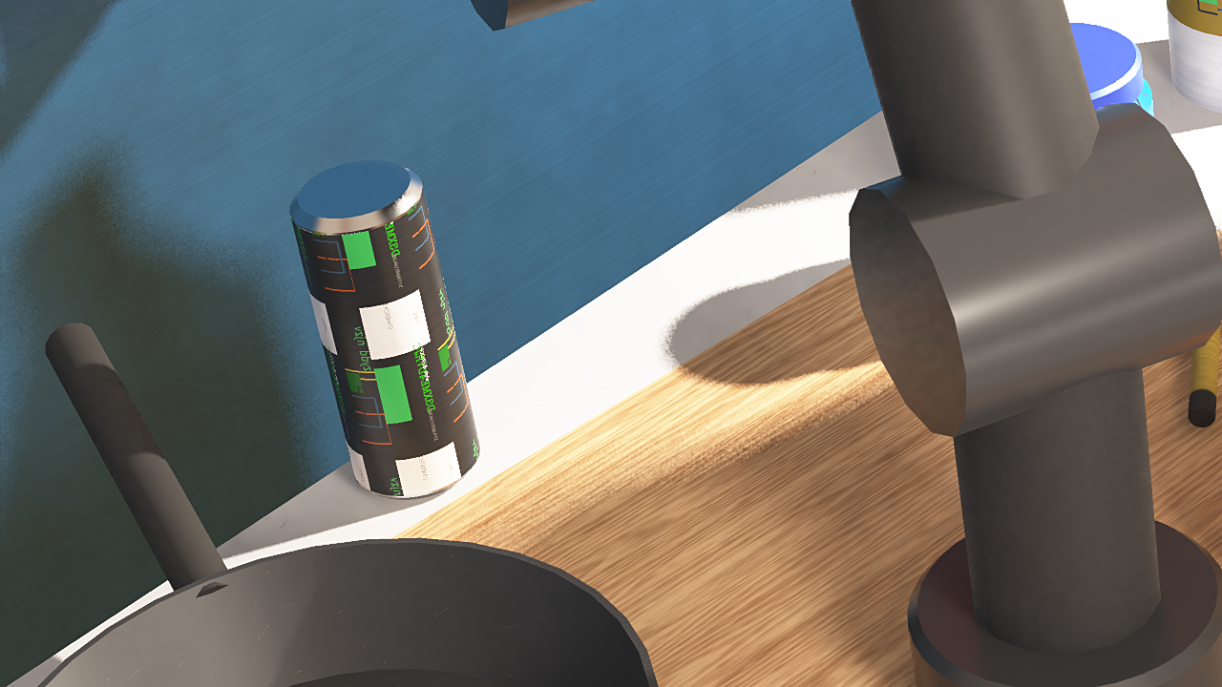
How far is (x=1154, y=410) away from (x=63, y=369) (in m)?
0.440

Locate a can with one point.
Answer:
(386,328)

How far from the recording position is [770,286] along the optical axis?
1354 millimetres

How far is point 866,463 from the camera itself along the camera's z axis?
1.229 meters

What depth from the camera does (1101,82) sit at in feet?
4.139

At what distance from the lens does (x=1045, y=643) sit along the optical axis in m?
1.054

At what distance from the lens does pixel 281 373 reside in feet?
5.252

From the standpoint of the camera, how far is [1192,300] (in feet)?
3.232

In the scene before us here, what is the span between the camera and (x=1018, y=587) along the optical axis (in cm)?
104.5

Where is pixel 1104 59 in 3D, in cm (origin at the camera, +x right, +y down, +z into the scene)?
(20.4, -11.7, 127.8)

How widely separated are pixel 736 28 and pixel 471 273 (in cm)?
22.6

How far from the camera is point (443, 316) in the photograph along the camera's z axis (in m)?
1.228

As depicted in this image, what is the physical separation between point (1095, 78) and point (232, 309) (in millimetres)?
500

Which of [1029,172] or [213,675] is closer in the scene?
[1029,172]

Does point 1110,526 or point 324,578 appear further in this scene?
point 324,578

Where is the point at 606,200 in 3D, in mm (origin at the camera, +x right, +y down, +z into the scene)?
(-2, -80, 1737)

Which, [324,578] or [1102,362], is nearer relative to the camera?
[1102,362]

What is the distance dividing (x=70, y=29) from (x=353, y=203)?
1.002 feet
